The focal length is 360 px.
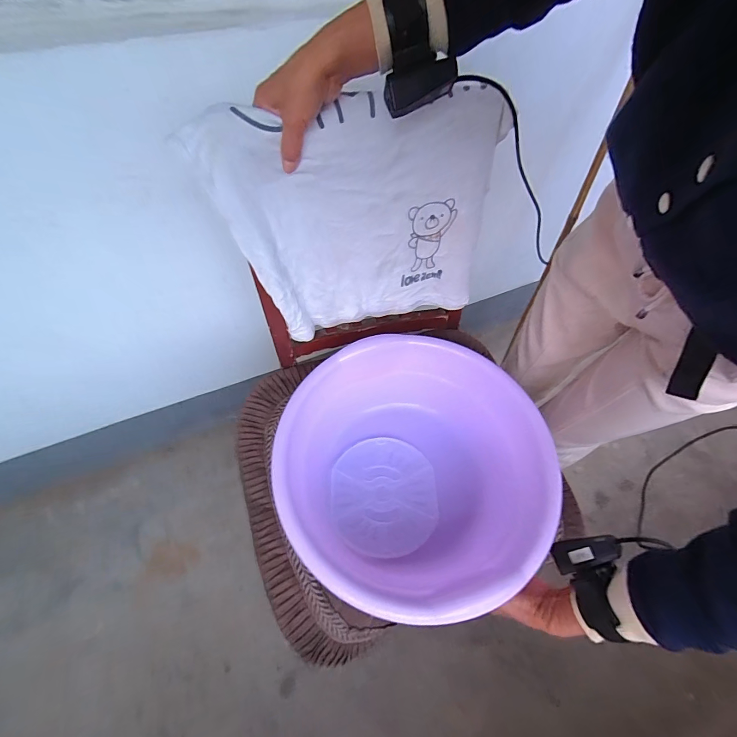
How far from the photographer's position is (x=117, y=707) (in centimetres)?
79.5

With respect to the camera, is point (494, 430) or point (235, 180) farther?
point (494, 430)

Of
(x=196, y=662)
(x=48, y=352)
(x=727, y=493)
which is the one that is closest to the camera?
(x=48, y=352)

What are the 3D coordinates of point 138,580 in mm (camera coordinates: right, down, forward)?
(-567, 522, 889)

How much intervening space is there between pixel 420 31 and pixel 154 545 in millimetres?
1135

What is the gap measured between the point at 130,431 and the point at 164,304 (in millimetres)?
425

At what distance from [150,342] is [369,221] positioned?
0.53 metres

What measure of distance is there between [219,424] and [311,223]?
0.73 m

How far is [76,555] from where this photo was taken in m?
0.92

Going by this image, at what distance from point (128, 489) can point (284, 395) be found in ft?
2.26

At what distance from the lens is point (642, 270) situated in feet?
1.37

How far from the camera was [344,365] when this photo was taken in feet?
1.75

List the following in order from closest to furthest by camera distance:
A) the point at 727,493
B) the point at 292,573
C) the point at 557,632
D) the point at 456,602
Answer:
the point at 456,602 < the point at 557,632 < the point at 292,573 < the point at 727,493

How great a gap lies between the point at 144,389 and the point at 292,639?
0.62 m

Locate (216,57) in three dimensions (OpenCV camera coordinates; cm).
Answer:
(-17.4, -35.6, 41.3)

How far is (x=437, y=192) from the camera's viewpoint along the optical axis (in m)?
0.48

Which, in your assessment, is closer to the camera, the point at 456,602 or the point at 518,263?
the point at 456,602

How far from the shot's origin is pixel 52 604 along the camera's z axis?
0.87 m

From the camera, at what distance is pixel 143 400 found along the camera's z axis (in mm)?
853

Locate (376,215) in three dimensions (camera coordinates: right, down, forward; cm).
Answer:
(1.0, -20.7, 48.7)

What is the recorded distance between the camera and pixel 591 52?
62.0 cm

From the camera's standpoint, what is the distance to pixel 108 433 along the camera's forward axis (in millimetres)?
888

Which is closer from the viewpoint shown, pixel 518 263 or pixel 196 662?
pixel 196 662
